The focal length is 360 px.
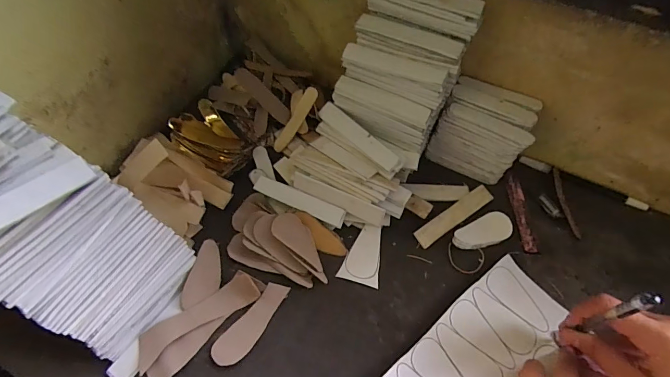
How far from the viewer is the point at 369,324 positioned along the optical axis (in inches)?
13.80

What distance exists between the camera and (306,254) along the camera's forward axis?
1.226 feet

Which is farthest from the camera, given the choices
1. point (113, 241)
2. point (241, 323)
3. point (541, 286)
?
point (541, 286)

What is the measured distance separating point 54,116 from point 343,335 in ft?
1.128

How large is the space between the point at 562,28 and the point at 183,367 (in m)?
0.454

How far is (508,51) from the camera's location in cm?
36.5

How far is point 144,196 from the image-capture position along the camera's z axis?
383 millimetres

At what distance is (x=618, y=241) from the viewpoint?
404 millimetres

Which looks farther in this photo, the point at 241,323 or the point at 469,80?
the point at 469,80

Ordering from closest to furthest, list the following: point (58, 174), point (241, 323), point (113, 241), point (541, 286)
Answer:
point (58, 174)
point (113, 241)
point (241, 323)
point (541, 286)

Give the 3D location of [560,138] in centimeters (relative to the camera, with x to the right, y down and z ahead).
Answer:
(25.5, -5.6, 41.2)

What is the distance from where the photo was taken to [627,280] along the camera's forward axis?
38.2cm

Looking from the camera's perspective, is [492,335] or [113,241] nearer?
[113,241]

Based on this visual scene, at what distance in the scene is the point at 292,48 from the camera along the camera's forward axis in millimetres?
491

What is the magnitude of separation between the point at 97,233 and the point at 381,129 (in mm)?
286

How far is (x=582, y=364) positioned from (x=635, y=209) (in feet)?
0.710

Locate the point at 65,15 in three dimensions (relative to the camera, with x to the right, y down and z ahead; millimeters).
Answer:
(-240, -154, 325)

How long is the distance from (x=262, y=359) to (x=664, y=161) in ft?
1.480

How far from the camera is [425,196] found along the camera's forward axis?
1.385 feet

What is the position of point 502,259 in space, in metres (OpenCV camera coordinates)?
(0.175, 0.074, 0.379)

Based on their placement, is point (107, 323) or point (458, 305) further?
point (458, 305)

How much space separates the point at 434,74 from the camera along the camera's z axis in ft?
1.180

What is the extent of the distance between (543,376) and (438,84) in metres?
0.273
